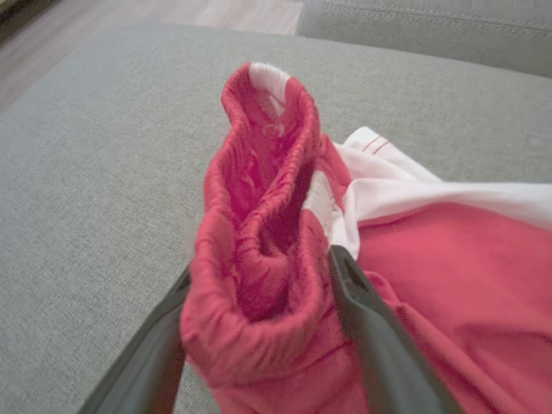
In this photo, of the surface at x=38, y=324 and the surface at x=232, y=23, the one closer to the camera is the surface at x=38, y=324.
In this photo, of the surface at x=424, y=103 and the surface at x=88, y=347, the one closer to the camera is the surface at x=88, y=347.
In this photo, of the surface at x=126, y=38 and the surface at x=459, y=198, the one closer to the camera is the surface at x=459, y=198.
The real-world distance between the surface at x=424, y=103 and the surface at x=126, y=38 is approximately 35.5 centimetres.
In this image, the depth of the surface at x=382, y=95 is roughly 23.3 centimetres.
The distance separating the surface at x=88, y=347 and the surface at x=38, y=324 is roughly 4.1 centimetres.
The distance separating the surface at x=232, y=23 and the surface at x=382, y=95 is roughly 105.5 centimetres.
